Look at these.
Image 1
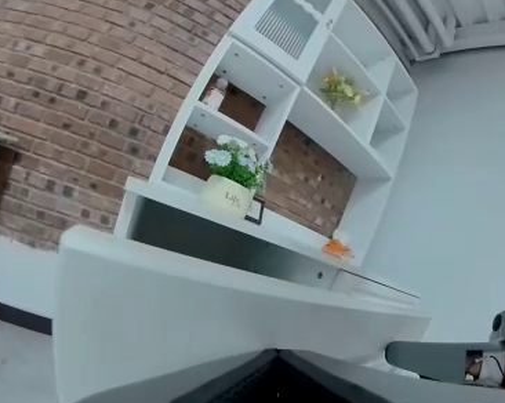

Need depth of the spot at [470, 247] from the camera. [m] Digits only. 0.729
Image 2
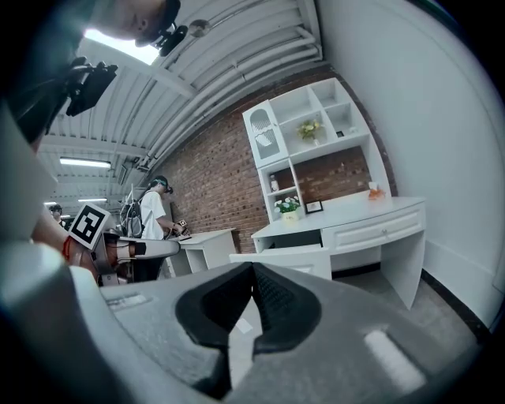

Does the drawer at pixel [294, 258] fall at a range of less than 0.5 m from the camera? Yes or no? yes
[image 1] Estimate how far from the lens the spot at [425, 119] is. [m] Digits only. 1.241
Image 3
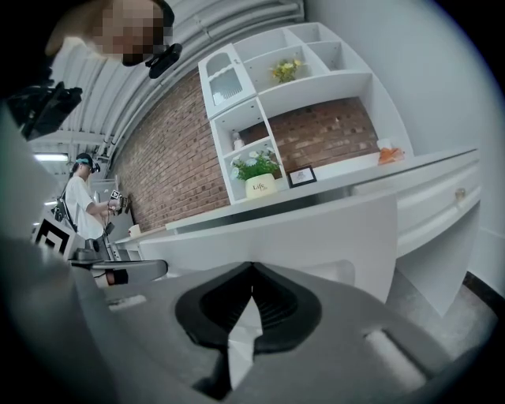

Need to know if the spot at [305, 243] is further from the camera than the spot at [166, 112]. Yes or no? no
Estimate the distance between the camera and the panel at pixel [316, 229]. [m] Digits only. 0.094
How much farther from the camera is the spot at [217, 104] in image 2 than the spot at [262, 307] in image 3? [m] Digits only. 1.382
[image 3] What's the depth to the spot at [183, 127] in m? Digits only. 1.010
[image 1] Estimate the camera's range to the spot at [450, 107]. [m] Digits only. 1.099
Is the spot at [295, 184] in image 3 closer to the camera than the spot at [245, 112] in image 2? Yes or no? yes
